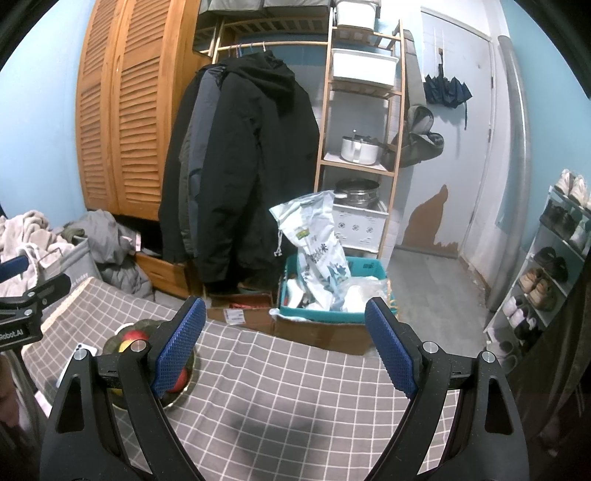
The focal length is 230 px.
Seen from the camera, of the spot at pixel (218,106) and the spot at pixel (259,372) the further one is the spot at pixel (218,106).
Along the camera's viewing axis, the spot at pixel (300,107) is 0.813 m out.
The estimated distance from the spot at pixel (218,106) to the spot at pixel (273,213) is 0.363 m.
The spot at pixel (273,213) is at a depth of 0.611 m.
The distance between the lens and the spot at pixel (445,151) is 1.244 m.
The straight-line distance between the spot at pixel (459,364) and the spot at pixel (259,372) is 0.425 m.
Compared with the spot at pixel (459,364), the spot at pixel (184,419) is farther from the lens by 0.224 m.
